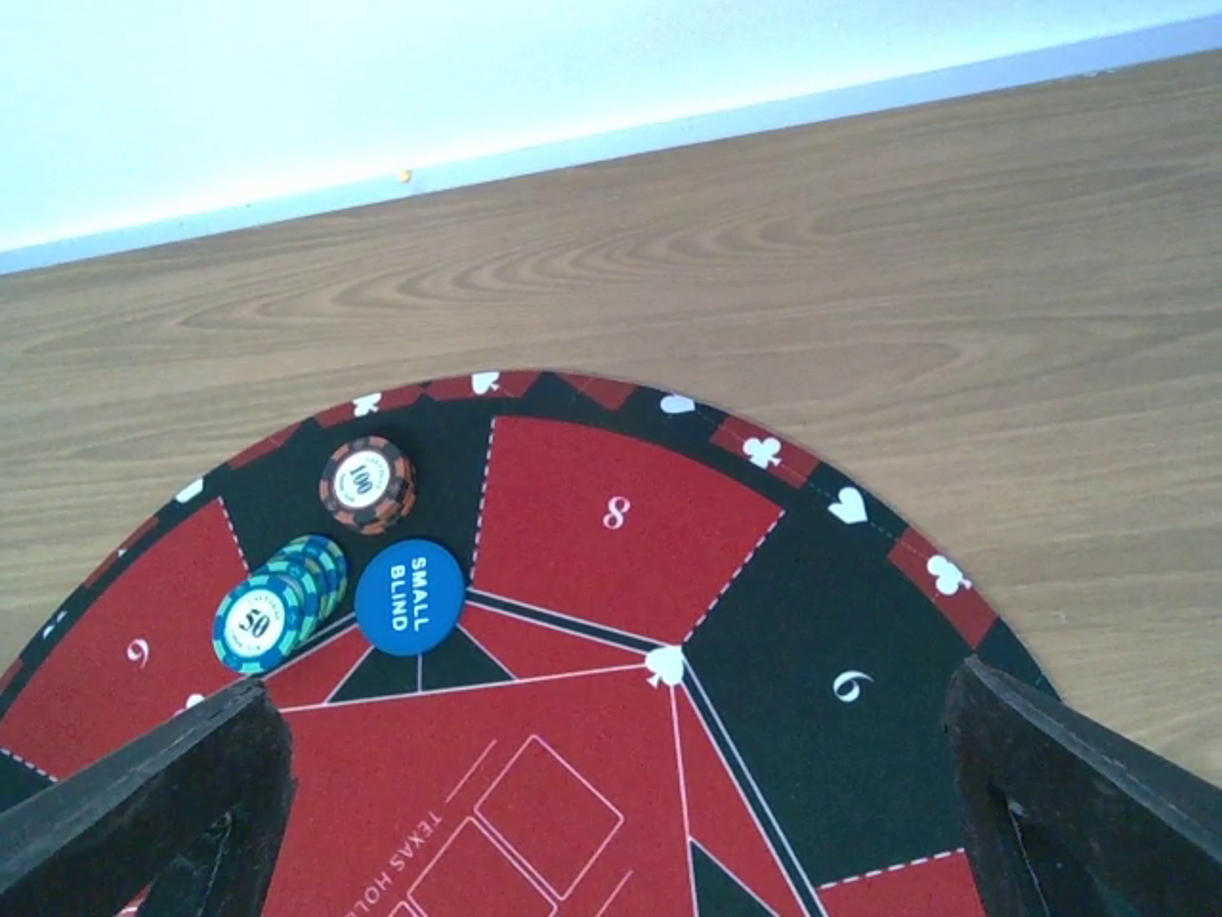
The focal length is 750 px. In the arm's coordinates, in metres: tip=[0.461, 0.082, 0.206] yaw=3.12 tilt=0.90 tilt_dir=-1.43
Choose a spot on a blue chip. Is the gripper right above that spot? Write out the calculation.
Blue chip: at (413, 587)
Where the gripper would land: (728, 767)
Gap right in the image ≈ -0.125 m
Gap up in the image ≈ 0.071 m
Image right, in the arm's axes = (cos(yaw), sin(yaw)) = (cos(3.12), sin(3.12)) = (-1.000, 0.022)
Image up, in the arm's axes = (-sin(yaw), cos(yaw)) = (-0.022, -1.000)
Move = gap right · image right + gap up · image up = -0.125 · (-1.000, 0.022) + 0.071 · (-0.022, -1.000) = (0.123, -0.074) m
Target = tip + move = (0.461, 0.082) + (0.123, -0.074) = (0.584, 0.008) m
Length of the move = √(0.123² + (-0.074)²) = 0.144 m
Lined up (within 0.02 m)? 0.144 ≥ 0.02, so no
